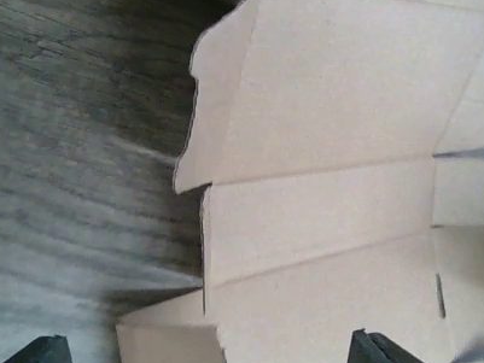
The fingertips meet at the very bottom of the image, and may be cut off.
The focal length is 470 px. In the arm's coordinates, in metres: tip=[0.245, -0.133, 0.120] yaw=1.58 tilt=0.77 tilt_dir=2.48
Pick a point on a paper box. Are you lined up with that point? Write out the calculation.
Paper box: at (367, 62)
Spot straight below the gripper: (67, 310)
Offset right in the image ≈ 0.128 m
Offset up in the image ≈ 0.114 m
Image right, in the arm's axes = (cos(yaw), sin(yaw)) = (cos(1.58), sin(1.58)) = (-0.009, 1.000)
Image up, in the arm's axes = (-sin(yaw), cos(yaw)) = (-1.000, -0.009)
Move = offset right * image right + offset up * image up = 0.128 * (-0.009, 1.000) + 0.114 * (-1.000, -0.009) = (-0.115, 0.127) m
Goal = tip + move = (0.245, -0.133) + (-0.115, 0.127) = (0.130, -0.006) m
Length of the move = sqrt((-0.115)^2 + 0.127^2) = 0.171 m
Lined up (within 0.02 m)? 0.171 >= 0.02, so no
